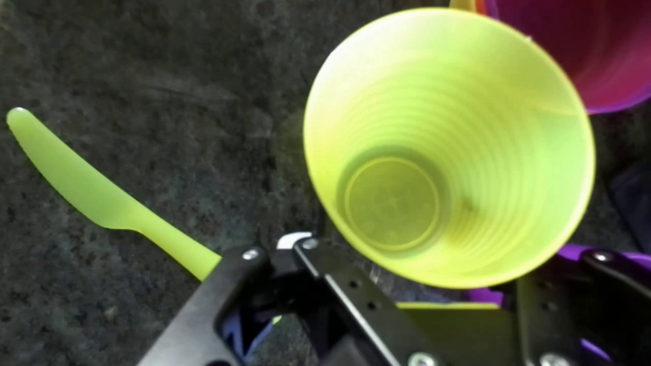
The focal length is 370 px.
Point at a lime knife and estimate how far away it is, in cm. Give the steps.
Location: (112, 209)
Opposite edges: (89, 219), (115, 184)
Apparent size = √((115 - 89)² + (219 - 184)²) = 44 px
Actual size ≈ 2.2 cm
Distance = focal length · actual size / apparent size = 370 · 2.2 / 44 = 18.5 cm
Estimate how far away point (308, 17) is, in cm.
20.9
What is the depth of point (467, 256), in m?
0.133
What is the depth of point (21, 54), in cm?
18.4
